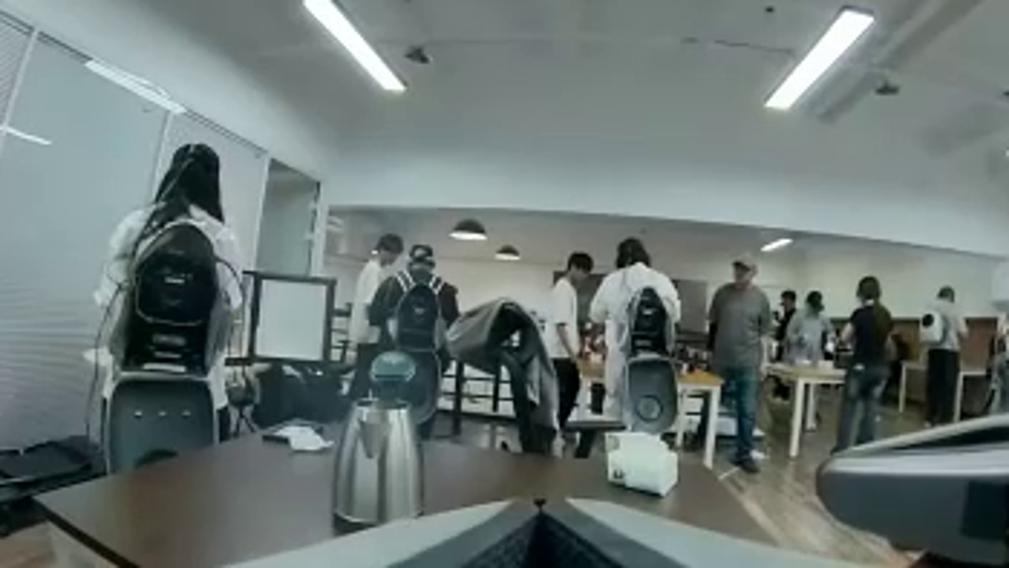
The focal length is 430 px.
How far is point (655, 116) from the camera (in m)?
4.314
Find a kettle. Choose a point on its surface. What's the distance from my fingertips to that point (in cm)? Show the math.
Where the fingertips would meet: at (578, 493), depth ≈ 11.0 cm
Kettle: at (376, 459), depth ≈ 64.2 cm
Forward = object depth - fingertip depth = 64.2 - 11.0 = 53.2 cm
Right of the fingertips ≈ -28.3 cm
Down from the fingertips ≈ 21.3 cm
Distance = sqrt(forward^2 + right^2 + down^2) = sqrt(53.2^2 + (-28.3)^2 + 21.3^2) = 63.9 cm
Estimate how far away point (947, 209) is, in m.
4.114
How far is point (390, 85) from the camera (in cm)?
316.9
